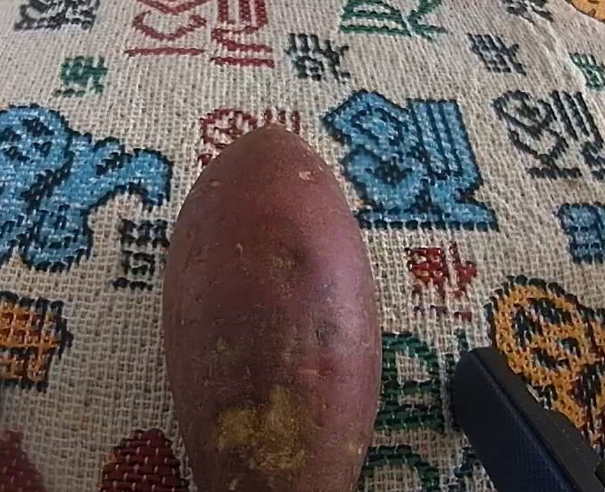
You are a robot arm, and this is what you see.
extra camera distance the spot at (513, 181) compared to the spot at (414, 329): 1.1 inches.
the spot at (545, 29) depth (from camera): 7.7 inches.
the spot at (334, 216) distance from viewpoint: 3.8 inches.
the spot at (529, 472) depth (from camera): 3.3 inches.
the spot at (334, 216) ↔ the spot at (545, 29) distance: 6.3 inches.
camera range to the spot at (274, 238): 3.5 inches.
estimated depth of the spot at (298, 250): 3.5 inches.
